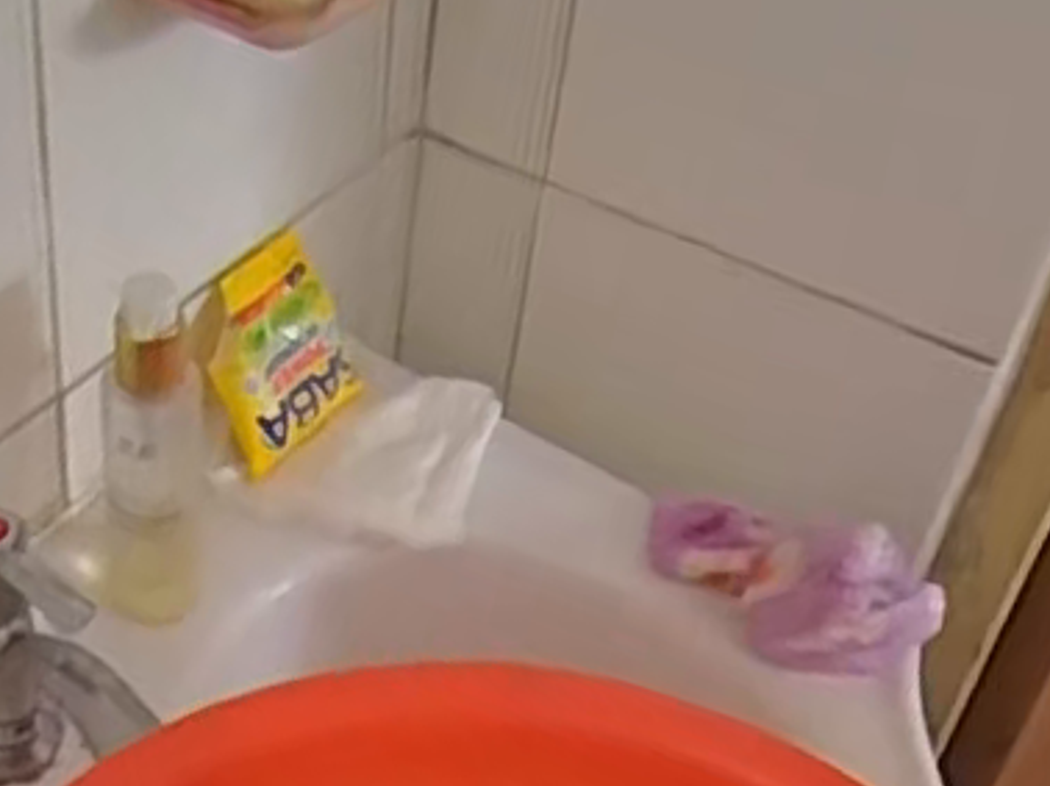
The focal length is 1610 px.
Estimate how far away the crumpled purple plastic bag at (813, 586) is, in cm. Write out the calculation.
Edges: (649, 563), (945, 609)
Actual size ~ 13.7 cm
Apparent size = sqrt((945 - 649)**2 + (609 - 563)**2) = 300 px
Distance from the camera = focal length * actual size / apparent size = 1610 * 13.7 / 300 = 73.5 cm
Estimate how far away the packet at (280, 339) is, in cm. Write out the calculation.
Edges: (239, 259), (310, 439)
Actual size ~ 9.4 cm
Apparent size = sqrt((310 - 239)**2 + (439 - 259)**2) = 193 px
Distance from the camera = focal length * actual size / apparent size = 1610 * 9.4 / 193 = 78.4 cm
